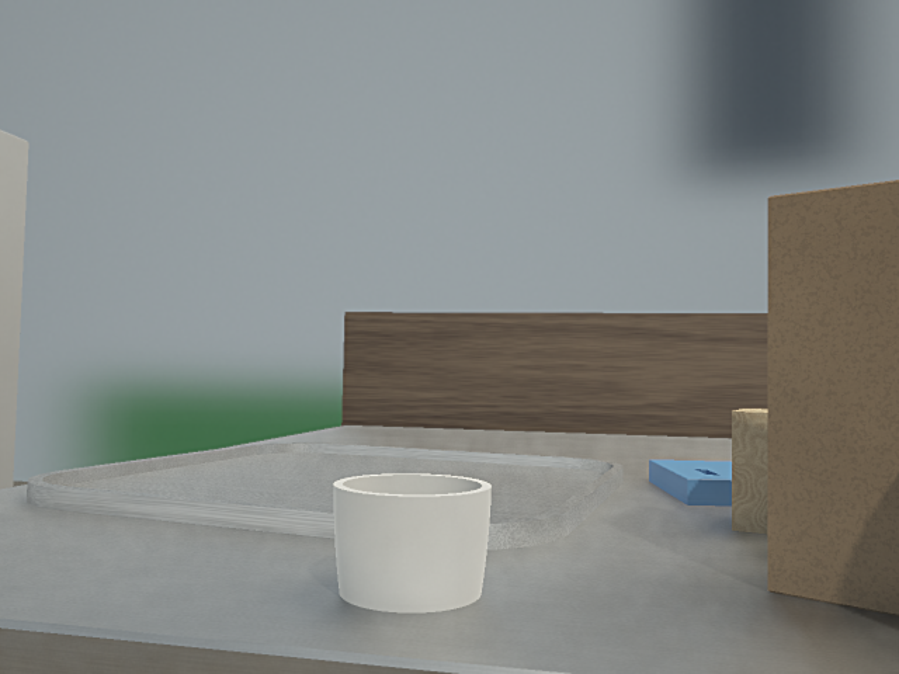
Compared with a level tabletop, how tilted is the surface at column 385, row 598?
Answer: about 83 deg
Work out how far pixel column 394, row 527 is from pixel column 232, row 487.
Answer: about 25.7 centimeters
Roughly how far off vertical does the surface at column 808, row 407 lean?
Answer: about 0 deg
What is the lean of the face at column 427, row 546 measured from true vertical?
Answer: about 4 deg
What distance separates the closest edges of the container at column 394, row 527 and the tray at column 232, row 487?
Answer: about 4.0 centimeters
